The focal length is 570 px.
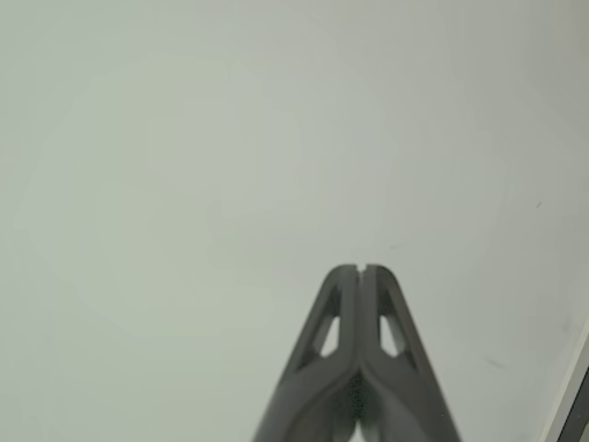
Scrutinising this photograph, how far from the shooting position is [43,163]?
0.701m

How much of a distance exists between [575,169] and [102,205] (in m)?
0.584

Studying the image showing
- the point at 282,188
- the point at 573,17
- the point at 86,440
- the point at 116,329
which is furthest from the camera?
the point at 86,440

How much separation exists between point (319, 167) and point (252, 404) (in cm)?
41.7

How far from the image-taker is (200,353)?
2.759 ft

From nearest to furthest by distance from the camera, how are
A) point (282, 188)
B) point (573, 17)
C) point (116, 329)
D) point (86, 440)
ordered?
point (573, 17) < point (282, 188) < point (116, 329) < point (86, 440)

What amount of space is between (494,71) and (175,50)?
34.8 centimetres

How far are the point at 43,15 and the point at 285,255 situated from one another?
375 mm

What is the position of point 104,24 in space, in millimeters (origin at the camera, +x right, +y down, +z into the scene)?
(-194, -202, 619)

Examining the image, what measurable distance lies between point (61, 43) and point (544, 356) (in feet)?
2.501

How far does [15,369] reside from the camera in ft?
2.835

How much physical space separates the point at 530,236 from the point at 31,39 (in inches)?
24.60

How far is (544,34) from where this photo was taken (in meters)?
0.595

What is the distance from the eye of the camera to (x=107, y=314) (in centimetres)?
81.0

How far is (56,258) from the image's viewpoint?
767 millimetres

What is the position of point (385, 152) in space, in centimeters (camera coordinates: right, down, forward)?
(10.8, -8.2, 67.2)

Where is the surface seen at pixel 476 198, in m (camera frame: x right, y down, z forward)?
(0.228, -0.029, 0.698)

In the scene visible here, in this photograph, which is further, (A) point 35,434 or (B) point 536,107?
(A) point 35,434

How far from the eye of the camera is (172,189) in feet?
2.332

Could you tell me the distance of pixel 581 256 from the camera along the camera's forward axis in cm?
73.4

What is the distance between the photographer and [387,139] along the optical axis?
26.16 inches

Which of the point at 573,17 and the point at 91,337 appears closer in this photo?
the point at 573,17

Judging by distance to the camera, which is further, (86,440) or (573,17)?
(86,440)
